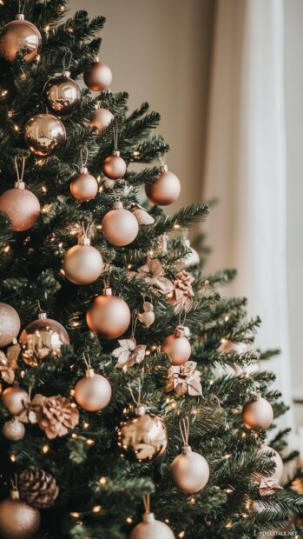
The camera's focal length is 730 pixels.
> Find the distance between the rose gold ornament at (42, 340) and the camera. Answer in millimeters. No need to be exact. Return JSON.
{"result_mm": 1116}
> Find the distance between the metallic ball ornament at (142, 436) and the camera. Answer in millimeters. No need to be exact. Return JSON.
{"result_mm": 1087}
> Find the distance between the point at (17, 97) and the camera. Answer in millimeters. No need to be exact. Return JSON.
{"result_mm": 1182}
